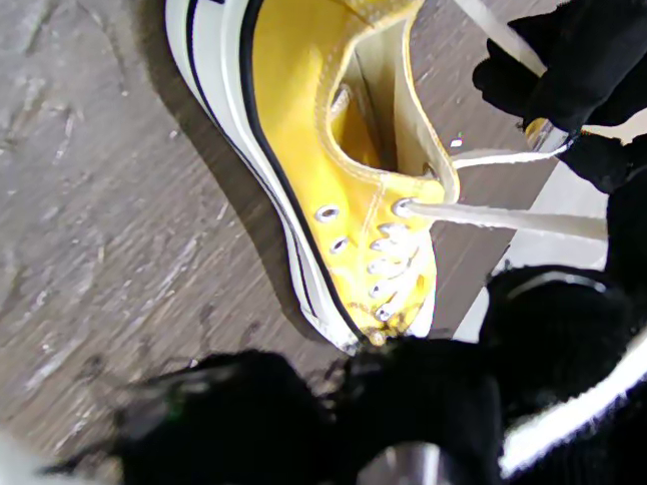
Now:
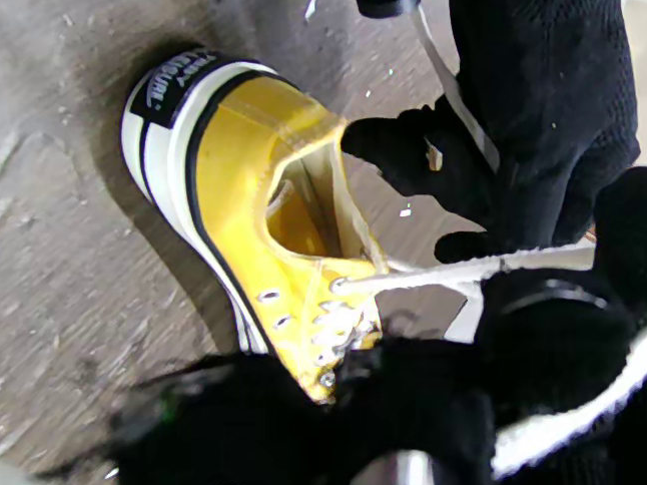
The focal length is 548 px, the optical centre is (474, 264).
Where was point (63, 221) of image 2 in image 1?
[104, 115]
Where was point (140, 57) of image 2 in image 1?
out of view
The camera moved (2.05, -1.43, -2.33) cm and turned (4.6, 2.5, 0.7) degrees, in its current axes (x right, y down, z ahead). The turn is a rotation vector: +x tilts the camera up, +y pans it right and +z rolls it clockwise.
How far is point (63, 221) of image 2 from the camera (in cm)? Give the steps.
In image 1: (104, 115)
Lens distortion: small
With the camera's turn undone = (104, 115) rotated by (-4.6, -2.5, -0.7) degrees = (74, 162)
Disparity in y = 162 - 221 = -59 px
Pixels from centre = 162 - 264 = -102 px
Depth = (focal length × move down - pixels from centre × move ahead) / disparity = (548 × (-1.43) - (-102) × (-2.33)) / (-59) = (-783.64 - 237.66) / (-59) = -1021.3 / (-59) = 17.3 cm
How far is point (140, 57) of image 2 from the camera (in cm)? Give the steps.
In image 1: out of view, so can't triangulate
Estimated depth ≈ 17.9 cm
